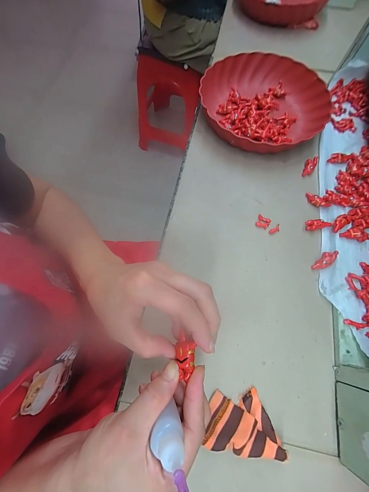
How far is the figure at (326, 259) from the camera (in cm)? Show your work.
Edges: (311, 269), (338, 251)
Real size: about 4.9 cm
Apparent size = sqrt((338 - 311)^2 + (269 - 251)^2) = 32 px
Focal length: about 210 px
Depth = focal length * real size / apparent size = 210 * 4.9 / 32 = 32.2 cm
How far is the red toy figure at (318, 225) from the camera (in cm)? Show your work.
Edges: (305, 227), (331, 223)
Real size: about 4.5 cm
Apparent size = sqrt((331 - 305)^2 + (227 - 223)^2) = 26 px
Depth = focal length * real size / apparent size = 210 * 4.5 / 26 = 36.3 cm
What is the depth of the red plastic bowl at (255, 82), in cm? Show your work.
Edges: (200, 102), (330, 102)
Real size: about 25.8 cm
Apparent size = 330 - 200 = 130 px
Depth = focal length * real size / apparent size = 210 * 25.8 / 130 = 41.7 cm
